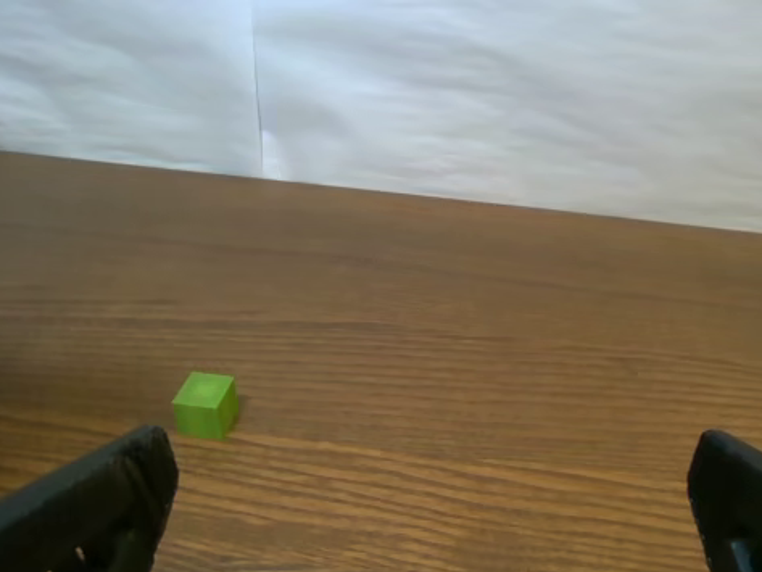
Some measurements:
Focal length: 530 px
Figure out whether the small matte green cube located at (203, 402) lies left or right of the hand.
left
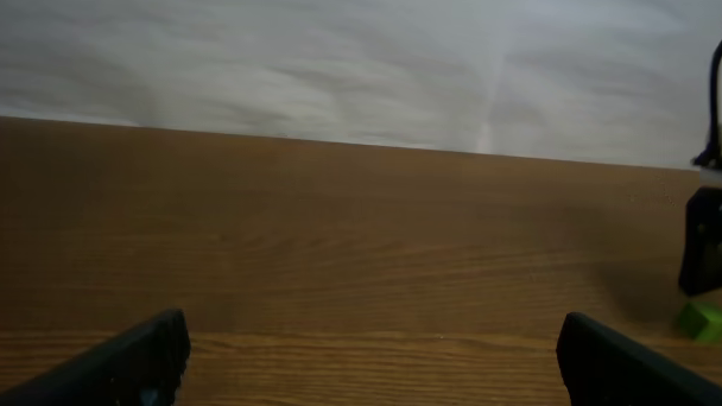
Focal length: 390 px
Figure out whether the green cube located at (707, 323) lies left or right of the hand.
right
